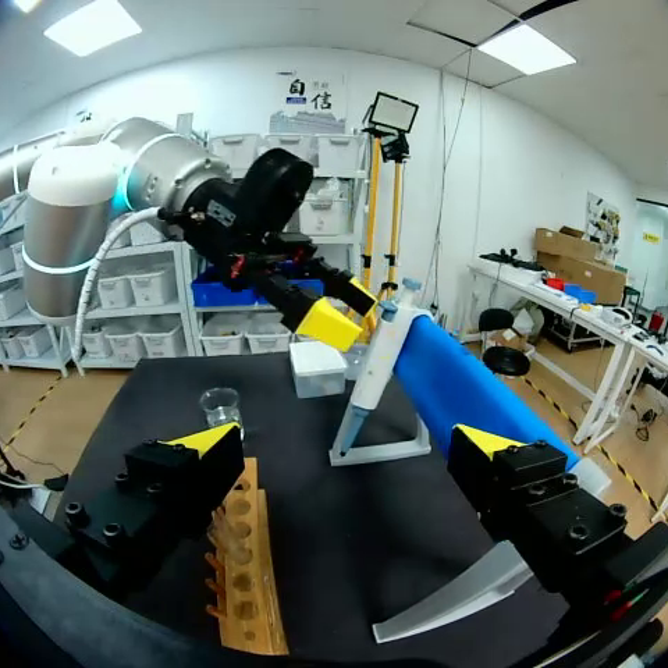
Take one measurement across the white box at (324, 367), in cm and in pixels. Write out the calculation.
Physical size ≈ 10.5 cm
Edge pixels: (293, 371), (345, 365)
Apparent size = √((345 − 293)² + (371 − 365)²) = 52 px
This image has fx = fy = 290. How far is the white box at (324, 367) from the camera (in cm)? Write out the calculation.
Depth = focal length × physical size ÷ apparent size = 290 × 10.5 ÷ 52 = 58.6 cm
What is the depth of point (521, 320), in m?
2.44
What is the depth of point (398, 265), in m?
2.50
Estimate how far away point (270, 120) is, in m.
1.82
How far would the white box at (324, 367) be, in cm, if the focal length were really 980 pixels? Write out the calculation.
Depth = focal length × physical size ÷ apparent size = 980 × 10.5 ÷ 52 = 197.9 cm
